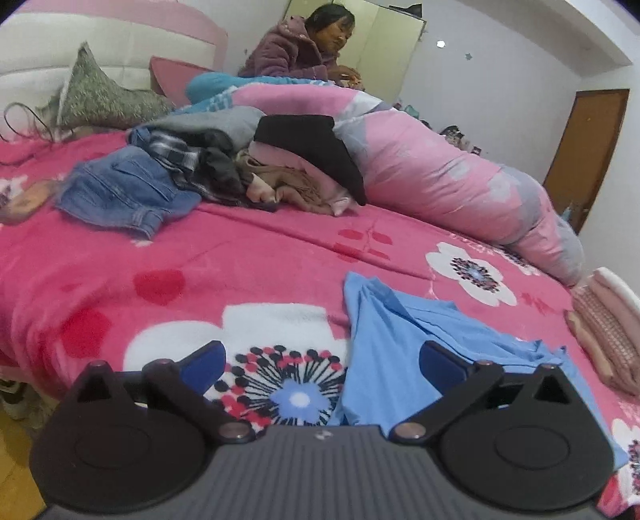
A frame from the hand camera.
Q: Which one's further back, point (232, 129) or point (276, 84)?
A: point (276, 84)
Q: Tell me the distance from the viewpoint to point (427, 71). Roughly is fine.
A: 2140 mm
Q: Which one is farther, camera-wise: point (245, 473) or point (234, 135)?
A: point (234, 135)
